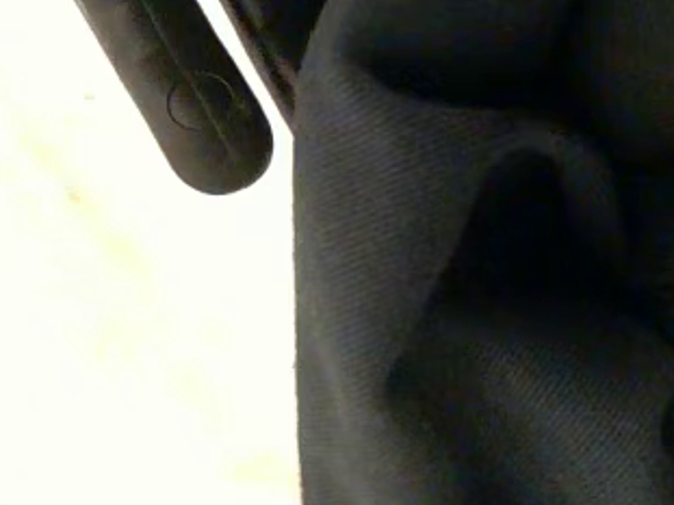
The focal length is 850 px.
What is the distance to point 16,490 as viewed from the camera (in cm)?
65.5

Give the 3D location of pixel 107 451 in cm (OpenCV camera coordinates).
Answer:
(-16.9, 14.7, 67.7)

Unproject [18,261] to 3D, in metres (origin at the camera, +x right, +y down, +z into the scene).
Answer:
(-0.233, 0.005, 0.666)

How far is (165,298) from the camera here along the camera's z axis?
0.699 meters

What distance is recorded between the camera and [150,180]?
2.301 feet

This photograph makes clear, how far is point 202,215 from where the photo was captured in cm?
71.3

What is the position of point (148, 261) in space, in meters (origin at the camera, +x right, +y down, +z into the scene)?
(-0.146, 0.005, 0.697)

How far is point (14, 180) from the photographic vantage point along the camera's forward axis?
668 mm

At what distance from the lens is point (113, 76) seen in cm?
69.7

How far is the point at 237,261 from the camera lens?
720 millimetres

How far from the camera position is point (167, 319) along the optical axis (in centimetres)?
69.9

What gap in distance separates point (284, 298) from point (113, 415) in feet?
0.518

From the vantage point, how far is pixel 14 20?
675 millimetres
